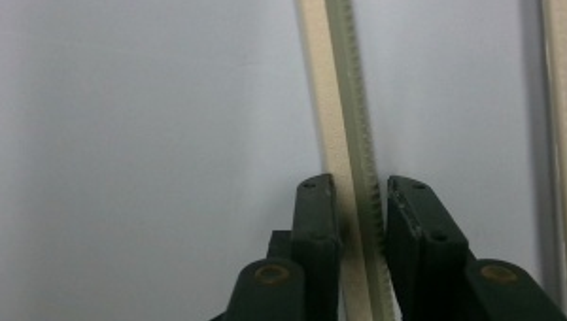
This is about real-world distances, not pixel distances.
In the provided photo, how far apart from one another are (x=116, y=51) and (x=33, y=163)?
0.132 feet

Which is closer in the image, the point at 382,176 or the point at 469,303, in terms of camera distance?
the point at 469,303

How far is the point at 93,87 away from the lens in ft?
0.390

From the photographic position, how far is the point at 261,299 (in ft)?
0.202

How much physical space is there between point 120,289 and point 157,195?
0.028 meters

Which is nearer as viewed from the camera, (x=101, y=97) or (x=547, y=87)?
(x=547, y=87)

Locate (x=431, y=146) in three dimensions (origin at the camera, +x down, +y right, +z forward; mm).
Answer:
(-3, 33, 90)

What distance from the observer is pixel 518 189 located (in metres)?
0.088

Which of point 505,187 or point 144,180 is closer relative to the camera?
point 505,187

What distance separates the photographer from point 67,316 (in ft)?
0.358

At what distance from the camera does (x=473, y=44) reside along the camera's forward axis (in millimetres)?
87

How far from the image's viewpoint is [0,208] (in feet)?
0.414

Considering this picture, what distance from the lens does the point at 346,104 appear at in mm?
90

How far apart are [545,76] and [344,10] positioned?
0.046 m

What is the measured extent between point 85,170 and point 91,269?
3.0cm

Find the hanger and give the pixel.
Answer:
(341, 101)

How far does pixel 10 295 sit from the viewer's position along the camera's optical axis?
12.9cm

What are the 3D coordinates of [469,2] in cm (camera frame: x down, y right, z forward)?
(-3.4, 4.0, 8.6)
